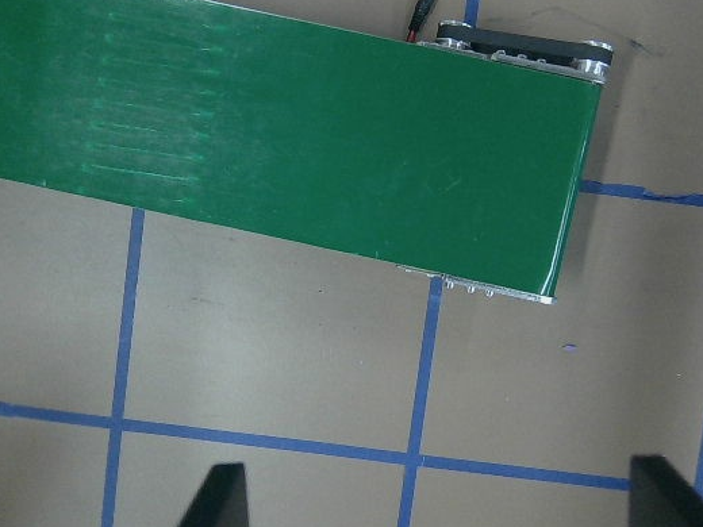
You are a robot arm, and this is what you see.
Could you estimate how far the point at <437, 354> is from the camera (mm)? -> Close to 509 millimeters.
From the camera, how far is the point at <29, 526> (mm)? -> Its depth is about 549 millimeters.
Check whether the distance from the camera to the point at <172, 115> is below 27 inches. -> Yes
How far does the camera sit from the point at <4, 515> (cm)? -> That's 55.0 centimeters.
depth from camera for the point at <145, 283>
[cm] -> Somewhere near 51.8 centimeters.
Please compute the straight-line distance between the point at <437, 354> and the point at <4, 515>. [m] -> Straight line: 0.387 meters.
